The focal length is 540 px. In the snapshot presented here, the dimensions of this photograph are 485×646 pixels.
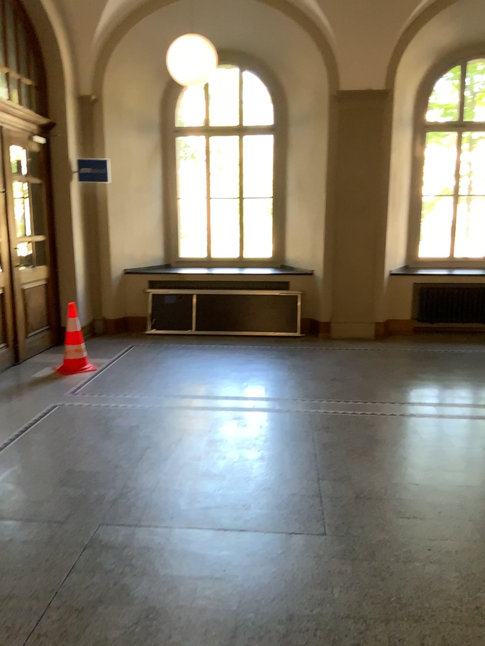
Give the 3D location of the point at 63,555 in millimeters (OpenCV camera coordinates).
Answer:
(-865, 1162, 2607)

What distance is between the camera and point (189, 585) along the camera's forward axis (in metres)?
2.39

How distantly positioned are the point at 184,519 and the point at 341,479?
1043mm

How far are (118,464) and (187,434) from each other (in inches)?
25.8

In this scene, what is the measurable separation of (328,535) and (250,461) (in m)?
0.94

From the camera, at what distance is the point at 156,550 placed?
264cm

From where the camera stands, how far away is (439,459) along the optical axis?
3.66 metres

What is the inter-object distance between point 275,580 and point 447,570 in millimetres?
807

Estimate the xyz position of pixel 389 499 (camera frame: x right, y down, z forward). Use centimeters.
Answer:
(86, 107, 312)

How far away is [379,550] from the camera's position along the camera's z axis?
8.69 ft

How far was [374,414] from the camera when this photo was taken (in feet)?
14.8

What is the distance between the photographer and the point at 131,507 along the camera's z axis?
9.99ft

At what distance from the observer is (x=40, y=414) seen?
446 cm

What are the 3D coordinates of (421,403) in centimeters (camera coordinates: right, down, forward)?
(160, 78, 476)

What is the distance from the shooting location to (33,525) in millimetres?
2867

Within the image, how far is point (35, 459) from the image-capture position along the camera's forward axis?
3637 millimetres
